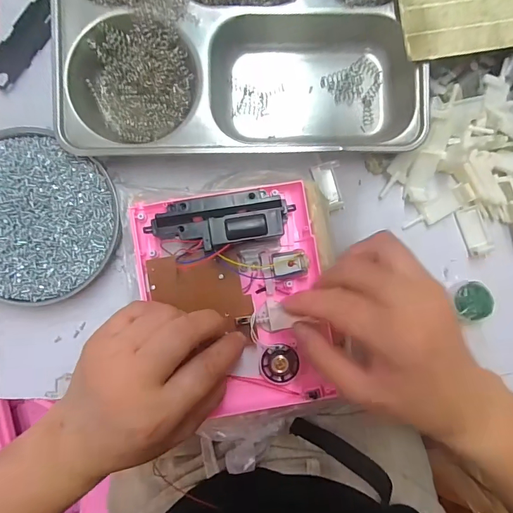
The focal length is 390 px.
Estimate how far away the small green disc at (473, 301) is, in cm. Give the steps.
Edges: (453, 301), (494, 301)
True size: about 3.4 cm
Apparent size = 494 - 453 = 41 px
Distance from the camera = focal length * true size / apparent size = 390 * 3.4 / 41 = 32.3 cm
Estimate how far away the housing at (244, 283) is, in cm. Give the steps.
Edges: (226, 190), (257, 411)
True size: about 16.0 cm
Apparent size = sqrt((257 - 226)^2 + (411 - 190)^2) = 223 px
Distance from the camera = focal length * true size / apparent size = 390 * 16.0 / 223 = 28.0 cm
